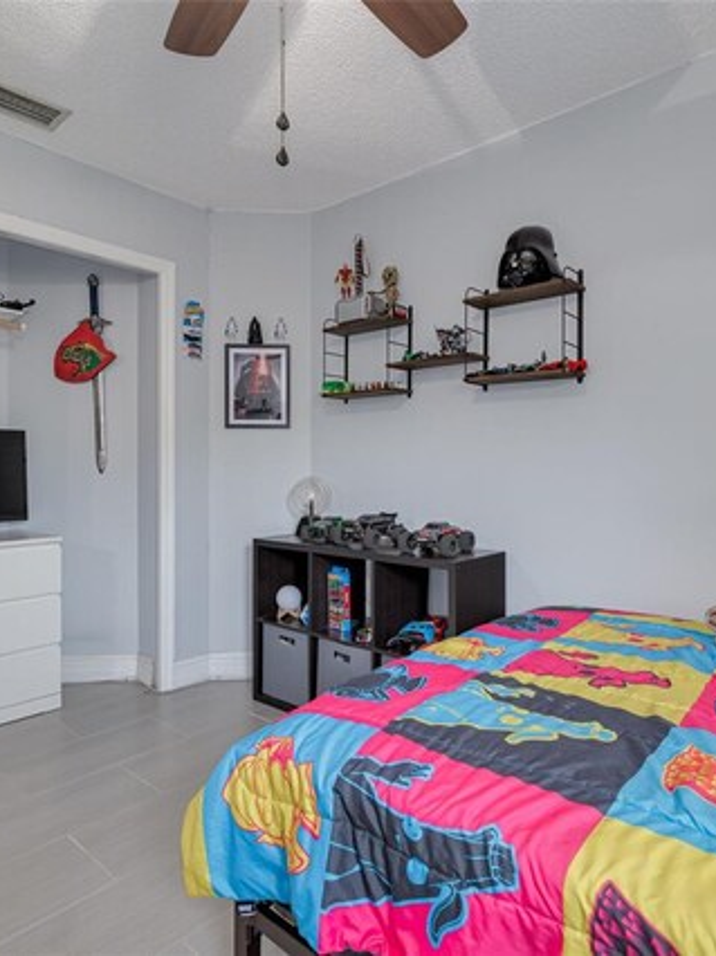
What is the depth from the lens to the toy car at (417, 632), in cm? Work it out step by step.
Edges: (386, 646), (447, 622)
Physical size across the line of sight ≈ 27.2 cm
Size in pixels = √((447 - 386)² + (646 - 622)²) = 66 px
Focal length ≈ 600 px
Depth = focal length × physical size / size in pixels = 600 × 27.2 / 66 = 247.3 cm
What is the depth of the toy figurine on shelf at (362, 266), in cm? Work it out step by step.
Edges: (361, 235), (360, 296)
Physical size across the line of sight ≈ 32.2 cm
Size in pixels = √((361 - 360)² + (296 - 235)²) = 61 px
Depth = focal length × physical size / size in pixels = 600 × 32.2 / 61 = 316.7 cm
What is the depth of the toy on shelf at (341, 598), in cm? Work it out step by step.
Edges: (339, 564), (339, 640)
Physical size across the line of sight ≈ 35.5 cm
Size in pixels = 640 - 564 = 76 px
Depth = focal length × physical size / size in pixels = 600 × 35.5 / 76 = 280.3 cm
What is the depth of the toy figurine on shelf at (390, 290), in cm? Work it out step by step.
Edges: (390, 265), (390, 309)
Physical size across the line of sight ≈ 22.0 cm
Size in pixels = 309 - 265 = 44 px
Depth = focal length × physical size / size in pixels = 600 × 22.0 / 44 = 300.0 cm
